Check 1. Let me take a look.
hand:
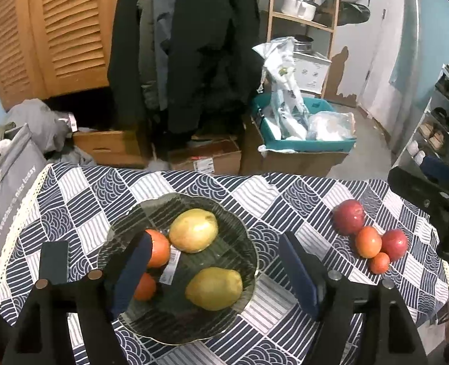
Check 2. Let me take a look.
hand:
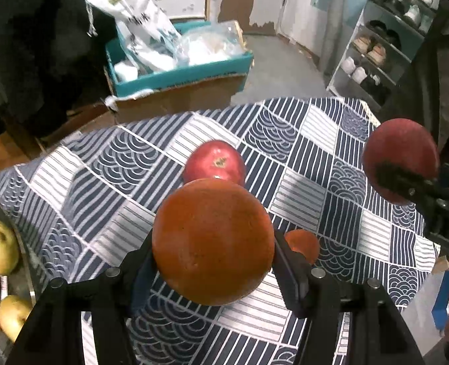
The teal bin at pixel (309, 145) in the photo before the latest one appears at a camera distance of 58.9 cm.
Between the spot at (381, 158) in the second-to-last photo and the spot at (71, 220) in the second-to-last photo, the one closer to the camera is the spot at (71, 220) in the second-to-last photo.
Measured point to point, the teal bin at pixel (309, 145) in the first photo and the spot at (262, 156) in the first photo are 15.4 cm apart.
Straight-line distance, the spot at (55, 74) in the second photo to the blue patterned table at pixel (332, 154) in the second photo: 68.6 cm.
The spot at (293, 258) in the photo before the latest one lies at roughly 9.2 cm from the camera.
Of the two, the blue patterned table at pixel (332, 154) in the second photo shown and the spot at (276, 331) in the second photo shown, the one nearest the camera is the spot at (276, 331) in the second photo shown.
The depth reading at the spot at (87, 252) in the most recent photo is 16.1 cm.
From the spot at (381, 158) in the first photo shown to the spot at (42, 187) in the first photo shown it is 183.8 cm.
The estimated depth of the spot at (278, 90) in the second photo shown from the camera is 100.8 cm.
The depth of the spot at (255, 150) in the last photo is 28.2 cm.
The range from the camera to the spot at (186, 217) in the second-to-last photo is 30.6 cm.
